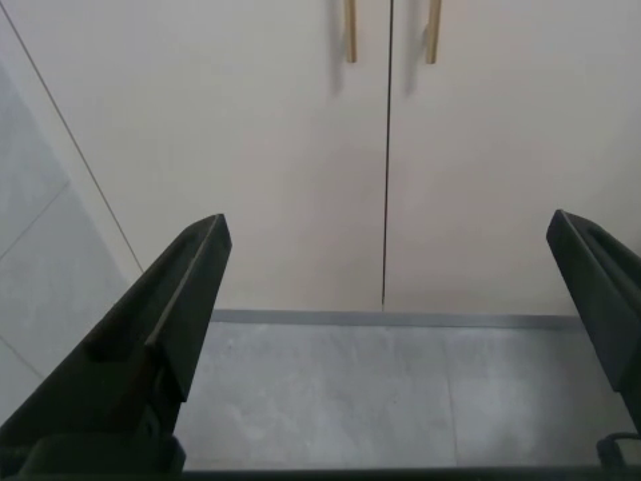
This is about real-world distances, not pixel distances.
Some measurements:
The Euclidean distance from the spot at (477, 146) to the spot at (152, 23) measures 377 mm.
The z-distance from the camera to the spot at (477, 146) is 511 mm.
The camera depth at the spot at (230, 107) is 517 mm.
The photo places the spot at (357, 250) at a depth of 659 mm.
